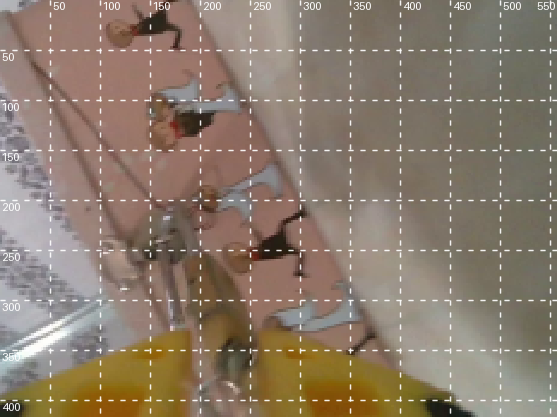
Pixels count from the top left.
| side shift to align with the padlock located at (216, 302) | left 0.2 cm |
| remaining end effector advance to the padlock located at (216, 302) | 2.1 cm |
